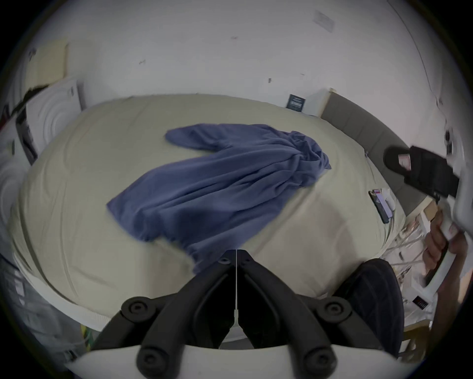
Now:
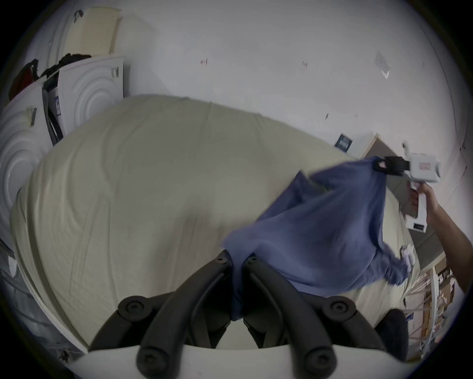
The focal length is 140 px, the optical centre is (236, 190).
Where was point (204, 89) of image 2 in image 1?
[147, 85]
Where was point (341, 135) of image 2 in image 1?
[291, 95]
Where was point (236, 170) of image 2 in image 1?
[148, 138]
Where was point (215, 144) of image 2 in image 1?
[139, 125]
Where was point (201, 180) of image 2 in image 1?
[120, 151]
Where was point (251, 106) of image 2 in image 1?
[191, 88]
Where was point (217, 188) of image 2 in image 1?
[129, 153]
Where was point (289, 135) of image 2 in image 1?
[223, 103]
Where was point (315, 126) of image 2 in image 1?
[260, 92]
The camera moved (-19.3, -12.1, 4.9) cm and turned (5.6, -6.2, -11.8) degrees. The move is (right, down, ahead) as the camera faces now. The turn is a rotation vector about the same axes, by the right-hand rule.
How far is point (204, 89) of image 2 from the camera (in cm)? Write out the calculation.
In image 1: (147, 85)
Lens distortion: too large to triangulate
Depth by eye ≈ 78.7 cm
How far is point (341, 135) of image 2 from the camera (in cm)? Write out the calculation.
In image 1: (291, 95)
Lens distortion: too large to triangulate
Depth by eye ≈ 94.3 cm
